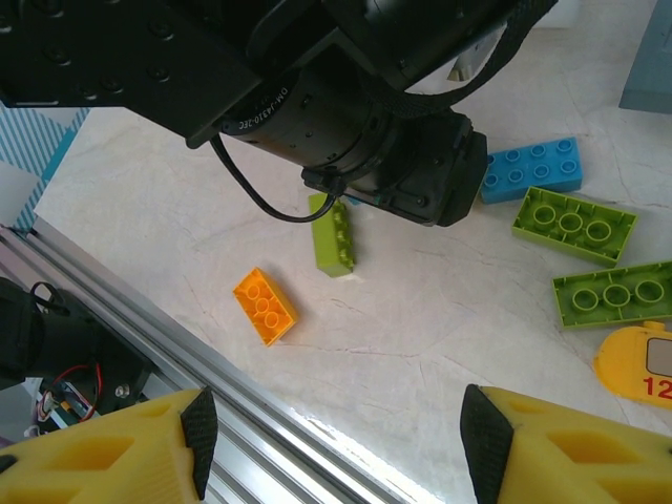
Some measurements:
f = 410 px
Find which of the long blue lego @ (x=530, y=168) and the aluminium rail @ (x=210, y=368) lies farther from the camera. The aluminium rail is deeper.
Determine whether the point at (x=223, y=223) or the point at (x=309, y=470) is closer to the camera. Should be the point at (x=309, y=470).
So how far away from us is the orange lego @ (x=263, y=305) in this picture? I'd estimate 0.349 m.
Looking at this photo, what's the depth of the point at (x=291, y=350)? Looks like 0.343 m.
How far does the camera sit from the point at (x=147, y=159)? I'd estimate 0.505 m.
